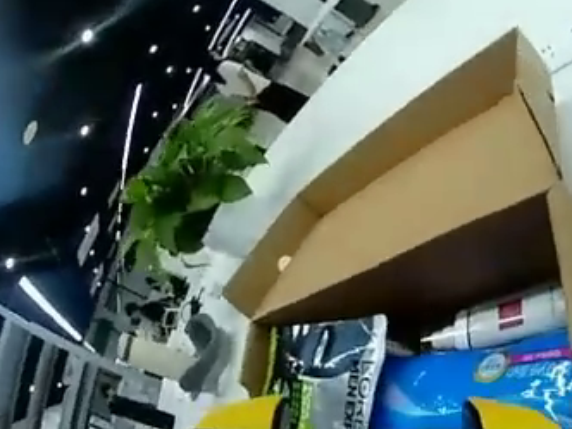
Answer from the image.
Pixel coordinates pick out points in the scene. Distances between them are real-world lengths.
<question>What is the direct line distance between the spot at pixel <76, 114> and the spot at pixel <87, 209>?</question>
<answer>about 1.73 m</answer>
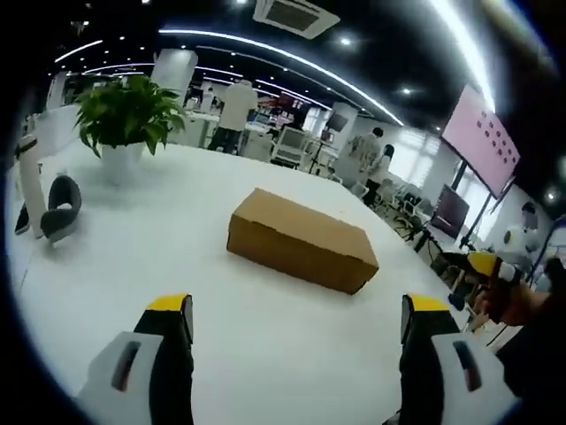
<question>What is the direct line distance between the spot at pixel <139, 263> and the spot at pixel <334, 205>?</question>
<answer>about 0.78 m</answer>
